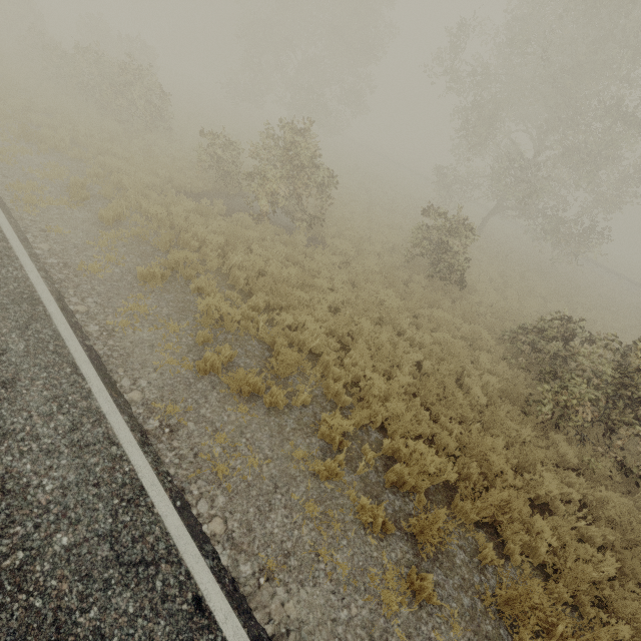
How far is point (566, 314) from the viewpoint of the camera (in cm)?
931

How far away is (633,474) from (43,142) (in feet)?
64.0

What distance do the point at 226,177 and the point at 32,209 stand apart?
780cm

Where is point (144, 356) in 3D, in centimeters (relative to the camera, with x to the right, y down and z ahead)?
(-312, 63, 568)

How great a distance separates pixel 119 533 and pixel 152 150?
49.6ft

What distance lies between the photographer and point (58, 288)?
618 centimetres

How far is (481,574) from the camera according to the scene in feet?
15.3

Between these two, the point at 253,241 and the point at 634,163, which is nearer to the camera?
the point at 253,241

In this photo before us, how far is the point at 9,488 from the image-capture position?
3.46 m

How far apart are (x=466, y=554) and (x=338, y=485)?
2151 millimetres

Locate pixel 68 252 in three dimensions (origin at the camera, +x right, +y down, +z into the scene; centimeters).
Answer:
(-565, -152, 719)

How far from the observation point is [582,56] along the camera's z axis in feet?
49.9

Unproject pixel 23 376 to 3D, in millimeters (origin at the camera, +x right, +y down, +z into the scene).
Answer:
(-4148, 776, 4477)

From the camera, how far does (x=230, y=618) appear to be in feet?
10.8

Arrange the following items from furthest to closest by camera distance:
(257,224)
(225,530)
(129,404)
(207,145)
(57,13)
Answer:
(57,13)
(207,145)
(257,224)
(129,404)
(225,530)

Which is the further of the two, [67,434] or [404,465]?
[404,465]

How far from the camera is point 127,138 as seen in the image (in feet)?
48.3

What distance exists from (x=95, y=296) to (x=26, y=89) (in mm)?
16989

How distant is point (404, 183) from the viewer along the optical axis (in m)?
32.1

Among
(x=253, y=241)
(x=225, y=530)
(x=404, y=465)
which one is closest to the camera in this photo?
(x=225, y=530)

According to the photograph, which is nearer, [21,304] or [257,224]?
[21,304]
